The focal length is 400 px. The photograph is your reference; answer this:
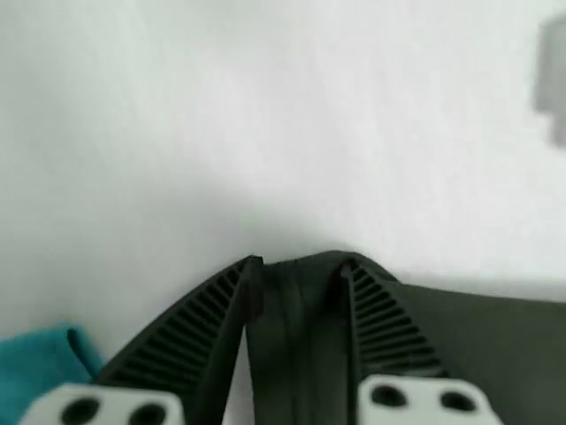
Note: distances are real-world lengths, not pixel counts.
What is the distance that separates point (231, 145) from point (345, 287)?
55 millimetres

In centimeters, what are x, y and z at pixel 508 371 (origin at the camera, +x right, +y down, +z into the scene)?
(7.3, 5.2, 13.0)

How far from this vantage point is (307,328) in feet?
0.420

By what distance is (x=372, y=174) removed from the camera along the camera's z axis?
0.123m

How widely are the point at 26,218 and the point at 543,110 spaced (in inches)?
6.52

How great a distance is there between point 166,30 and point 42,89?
45 mm

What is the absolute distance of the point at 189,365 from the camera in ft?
0.277

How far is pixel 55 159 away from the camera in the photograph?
130 mm

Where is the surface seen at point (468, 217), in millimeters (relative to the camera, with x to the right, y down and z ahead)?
(57, 2, 123)

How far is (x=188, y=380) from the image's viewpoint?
81 mm

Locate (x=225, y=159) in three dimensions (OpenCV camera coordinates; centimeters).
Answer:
(-1.8, -1.6, 12.6)

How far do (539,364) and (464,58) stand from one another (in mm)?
99

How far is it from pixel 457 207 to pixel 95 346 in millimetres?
129

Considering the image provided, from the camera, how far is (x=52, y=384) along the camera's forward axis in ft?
0.451

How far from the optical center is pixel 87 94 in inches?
4.97

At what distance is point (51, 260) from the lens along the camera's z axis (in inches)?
5.36

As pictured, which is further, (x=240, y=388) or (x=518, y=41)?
(x=240, y=388)

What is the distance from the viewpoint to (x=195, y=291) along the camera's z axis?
109 millimetres

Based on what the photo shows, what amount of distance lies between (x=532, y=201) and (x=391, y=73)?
58 millimetres
